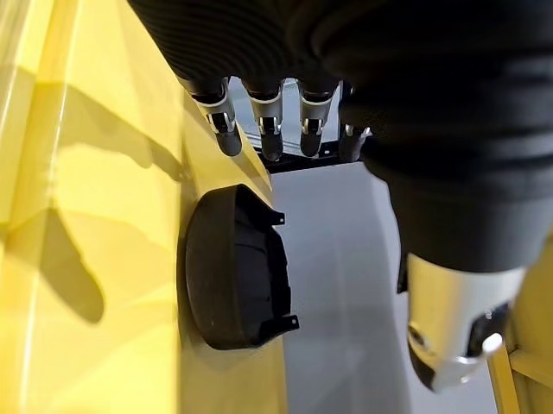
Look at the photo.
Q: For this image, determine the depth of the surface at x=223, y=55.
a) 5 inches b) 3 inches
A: b
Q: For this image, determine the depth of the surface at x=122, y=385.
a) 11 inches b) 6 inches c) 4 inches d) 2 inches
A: b
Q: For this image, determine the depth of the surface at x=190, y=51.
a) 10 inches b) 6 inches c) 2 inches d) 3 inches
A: d
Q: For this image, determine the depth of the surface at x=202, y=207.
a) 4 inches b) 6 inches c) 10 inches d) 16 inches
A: c
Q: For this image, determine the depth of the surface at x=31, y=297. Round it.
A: 5 inches
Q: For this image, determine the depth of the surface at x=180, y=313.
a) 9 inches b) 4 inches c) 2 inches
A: a
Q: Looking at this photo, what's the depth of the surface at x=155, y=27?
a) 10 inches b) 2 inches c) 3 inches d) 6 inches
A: c
